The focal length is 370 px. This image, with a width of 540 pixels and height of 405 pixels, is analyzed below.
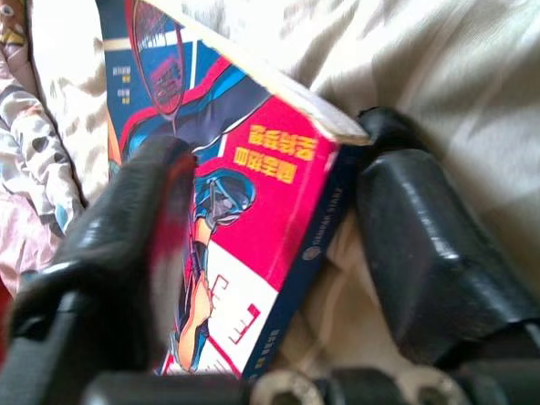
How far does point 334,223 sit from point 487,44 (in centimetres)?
5.1

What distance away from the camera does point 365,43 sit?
87 millimetres

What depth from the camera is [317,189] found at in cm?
8.9

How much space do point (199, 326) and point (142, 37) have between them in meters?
0.129

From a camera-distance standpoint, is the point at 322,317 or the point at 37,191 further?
the point at 37,191

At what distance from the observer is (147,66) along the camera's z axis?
0.163 metres

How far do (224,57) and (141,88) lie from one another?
7.0 centimetres

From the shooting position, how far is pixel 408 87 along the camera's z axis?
82mm

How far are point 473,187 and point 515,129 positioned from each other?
0.014m

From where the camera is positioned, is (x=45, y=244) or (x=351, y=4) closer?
(x=351, y=4)

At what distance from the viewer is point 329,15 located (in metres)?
0.096

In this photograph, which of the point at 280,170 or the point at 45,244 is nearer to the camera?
the point at 280,170

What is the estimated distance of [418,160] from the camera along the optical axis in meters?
0.076

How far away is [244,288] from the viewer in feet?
0.396

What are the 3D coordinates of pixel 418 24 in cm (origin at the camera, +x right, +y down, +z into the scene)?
(3.1, -3.8, 7.7)

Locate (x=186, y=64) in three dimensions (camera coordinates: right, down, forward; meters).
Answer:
(-0.032, -0.053, 0.137)

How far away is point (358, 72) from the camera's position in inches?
3.46

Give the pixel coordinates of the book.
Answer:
(249, 198)
